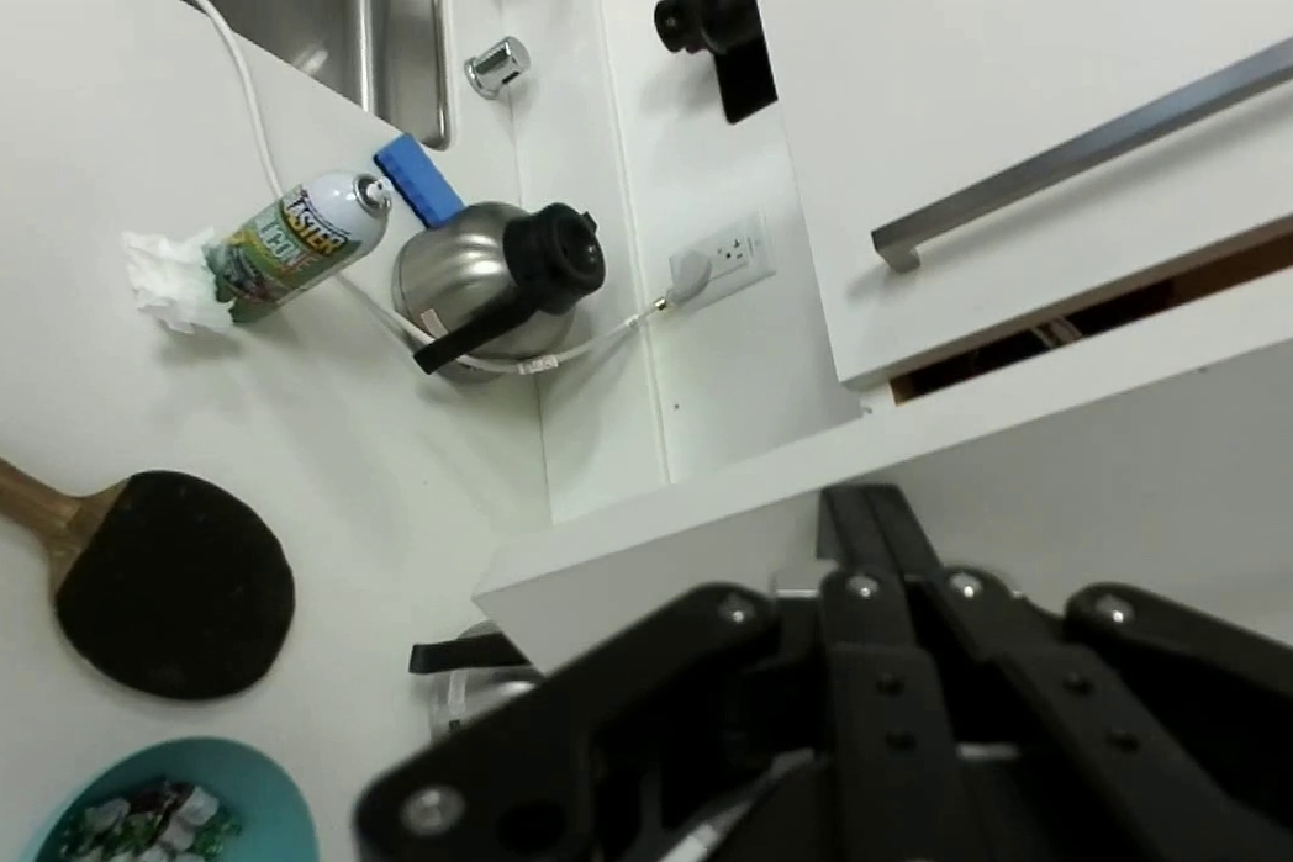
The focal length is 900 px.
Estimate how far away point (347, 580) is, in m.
0.768
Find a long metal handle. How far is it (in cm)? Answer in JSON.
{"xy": [1131, 128], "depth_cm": 40.7}
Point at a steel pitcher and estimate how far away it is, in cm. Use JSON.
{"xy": [453, 271], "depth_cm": 85.9}
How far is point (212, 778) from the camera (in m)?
0.615
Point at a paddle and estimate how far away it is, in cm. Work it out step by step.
Location: (175, 585)
Opposite edges: (52, 603), (182, 472)
Apparent size = √((182 - 52)² + (603 - 472)²) = 185 px
Physical size ≈ 12.3 cm
Depth = focal length × physical size / apparent size = 900 × 12.3 / 185 = 59.8 cm
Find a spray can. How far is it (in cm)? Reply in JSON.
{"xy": [299, 241], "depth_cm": 67.4}
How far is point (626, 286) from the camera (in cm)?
102.4
